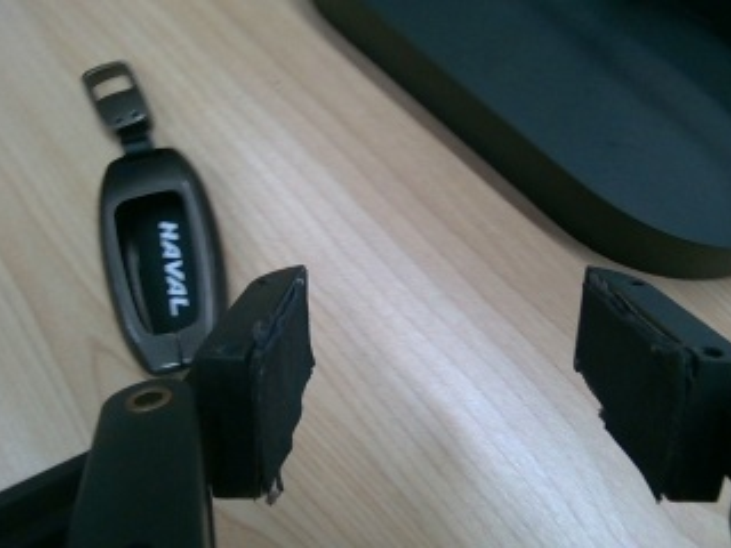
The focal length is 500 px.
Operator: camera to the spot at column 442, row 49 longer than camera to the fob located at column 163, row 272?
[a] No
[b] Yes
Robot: [b]
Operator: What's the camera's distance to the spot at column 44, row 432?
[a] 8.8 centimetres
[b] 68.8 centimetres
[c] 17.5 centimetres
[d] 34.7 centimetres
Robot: [c]
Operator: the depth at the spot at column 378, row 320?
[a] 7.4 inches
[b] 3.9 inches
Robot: [a]
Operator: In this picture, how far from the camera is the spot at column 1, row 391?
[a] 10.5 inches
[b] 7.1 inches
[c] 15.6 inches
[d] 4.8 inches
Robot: [b]
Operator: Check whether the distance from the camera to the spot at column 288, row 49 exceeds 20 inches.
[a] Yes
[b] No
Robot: [b]
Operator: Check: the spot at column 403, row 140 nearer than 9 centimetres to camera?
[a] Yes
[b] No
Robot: [b]
